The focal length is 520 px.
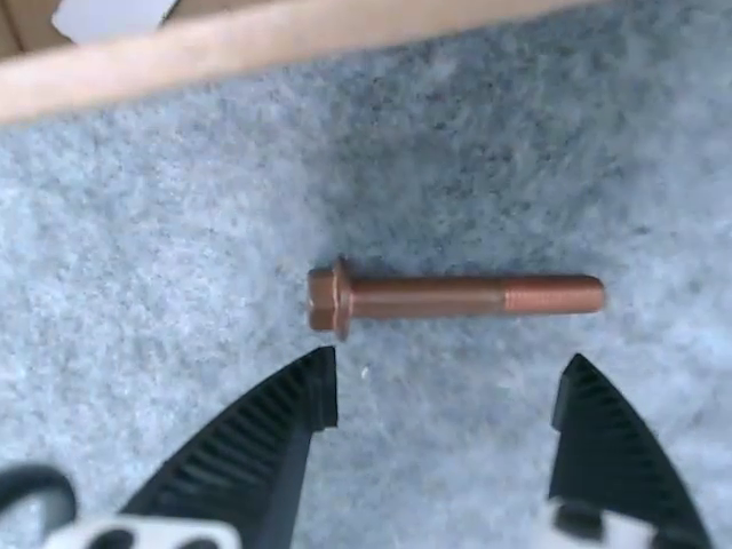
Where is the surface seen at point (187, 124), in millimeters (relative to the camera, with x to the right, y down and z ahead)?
(-40, -34, 118)

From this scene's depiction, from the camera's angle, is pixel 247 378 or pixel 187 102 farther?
pixel 247 378

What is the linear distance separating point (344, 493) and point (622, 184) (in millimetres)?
119

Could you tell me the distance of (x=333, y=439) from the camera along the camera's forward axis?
154 mm

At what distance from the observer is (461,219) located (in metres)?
0.129

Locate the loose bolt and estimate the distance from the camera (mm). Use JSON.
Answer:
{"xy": [452, 295], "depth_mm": 129}

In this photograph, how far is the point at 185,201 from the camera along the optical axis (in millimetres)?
125

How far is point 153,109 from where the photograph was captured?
117mm

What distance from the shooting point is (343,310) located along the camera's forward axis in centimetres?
12.7

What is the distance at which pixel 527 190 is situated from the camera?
127 mm

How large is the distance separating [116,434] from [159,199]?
7.2 cm

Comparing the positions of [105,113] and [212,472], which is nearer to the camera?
[212,472]

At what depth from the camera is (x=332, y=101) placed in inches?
4.63

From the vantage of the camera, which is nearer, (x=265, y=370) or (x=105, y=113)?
(x=105, y=113)

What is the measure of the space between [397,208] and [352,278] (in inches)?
0.82

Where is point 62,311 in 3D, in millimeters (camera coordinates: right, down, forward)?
(-78, 10, 135)

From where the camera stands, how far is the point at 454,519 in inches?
6.62

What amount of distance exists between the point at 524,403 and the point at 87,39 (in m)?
0.143
